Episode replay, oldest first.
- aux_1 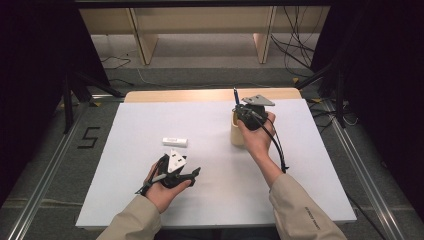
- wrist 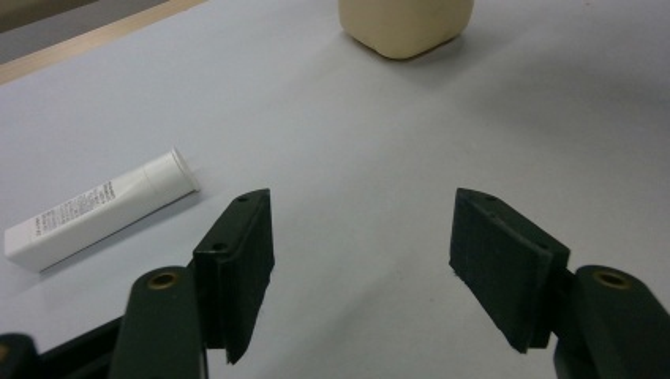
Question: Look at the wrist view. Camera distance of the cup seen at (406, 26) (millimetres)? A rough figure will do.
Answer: approximately 227 mm

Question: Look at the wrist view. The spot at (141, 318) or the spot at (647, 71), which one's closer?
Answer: the spot at (141, 318)

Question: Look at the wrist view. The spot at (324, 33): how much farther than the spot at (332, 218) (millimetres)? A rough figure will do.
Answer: approximately 117 mm

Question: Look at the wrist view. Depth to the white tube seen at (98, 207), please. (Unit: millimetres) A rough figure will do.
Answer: approximately 169 mm

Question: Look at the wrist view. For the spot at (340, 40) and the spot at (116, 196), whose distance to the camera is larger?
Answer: the spot at (340, 40)

